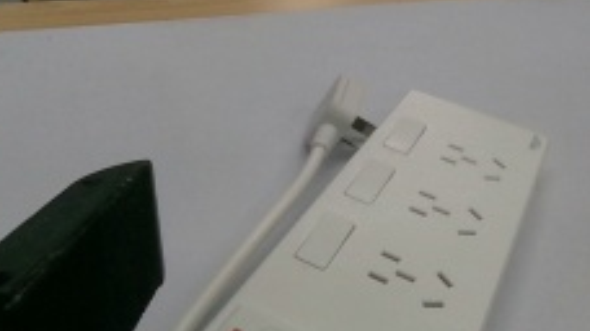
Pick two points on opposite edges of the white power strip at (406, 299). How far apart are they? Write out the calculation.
True size ~ 8.3 cm
Edge pixels: (274, 251), (481, 327)
Apparent size = sqrt((481 - 274)**2 + (327 - 251)**2) = 221 px
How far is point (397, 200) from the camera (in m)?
0.25
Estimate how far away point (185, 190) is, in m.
0.28
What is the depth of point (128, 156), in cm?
29.0
